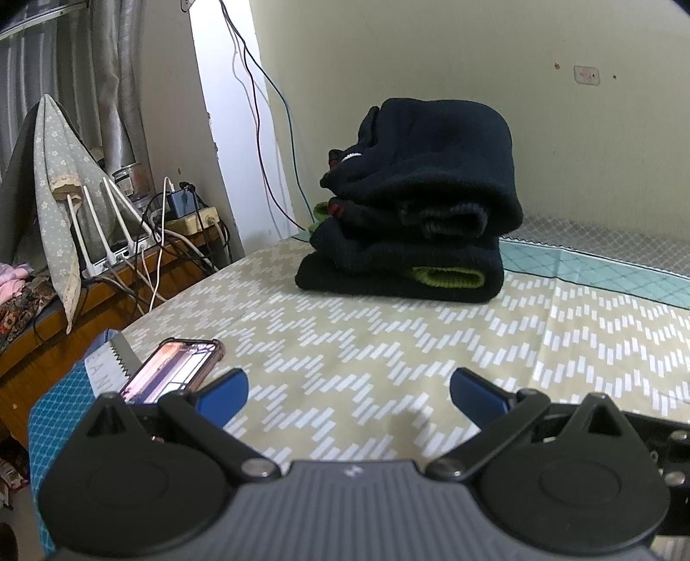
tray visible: No.
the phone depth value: 216 millimetres.
